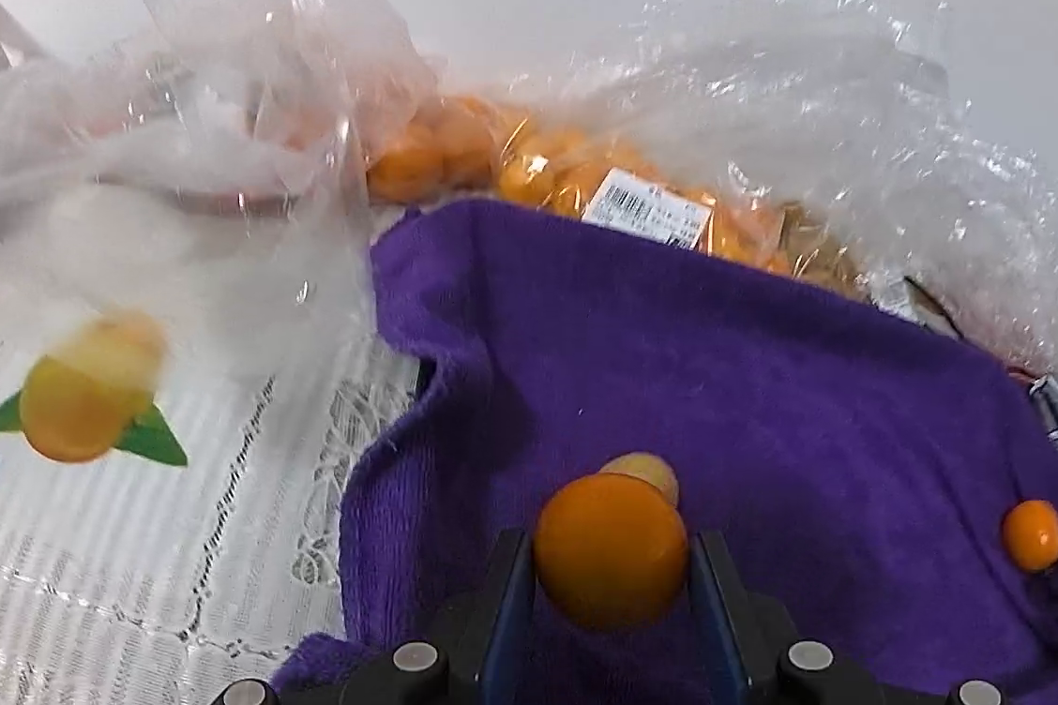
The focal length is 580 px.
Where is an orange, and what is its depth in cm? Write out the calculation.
Location: (611, 544)
Edge pixels: (610, 473), (610, 630)
Size in pixels = 630 - 473 = 157 px
True size ≈ 3.2 cm
Distance = focal length × true size / size in pixels = 580 × 3.2 / 157 = 11.8 cm
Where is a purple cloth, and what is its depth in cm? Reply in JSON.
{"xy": [861, 455], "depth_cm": 24.2}
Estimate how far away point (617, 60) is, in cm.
30.7
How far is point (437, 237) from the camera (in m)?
0.189
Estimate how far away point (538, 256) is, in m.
0.218
